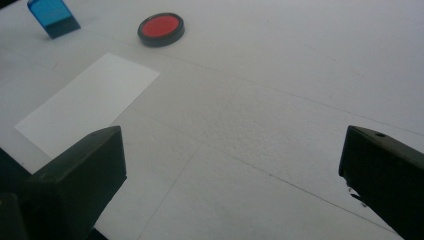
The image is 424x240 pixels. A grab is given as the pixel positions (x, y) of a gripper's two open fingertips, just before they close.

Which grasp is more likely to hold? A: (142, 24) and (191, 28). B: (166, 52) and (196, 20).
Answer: A

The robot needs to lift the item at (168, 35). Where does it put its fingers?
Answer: [[132, 40], [190, 23]]

